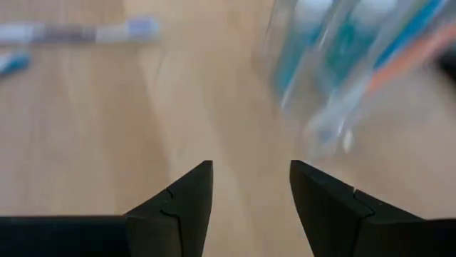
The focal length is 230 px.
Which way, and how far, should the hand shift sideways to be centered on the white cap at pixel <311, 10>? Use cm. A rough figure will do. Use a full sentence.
To line the gripper up with the white cap at pixel <311, 10>, it needs to move 4 centimetres right.

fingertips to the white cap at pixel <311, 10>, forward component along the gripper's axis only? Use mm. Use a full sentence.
Looking down the gripper's axis, the fingertips are behind the white cap at pixel <311, 10> by 71 millimetres.

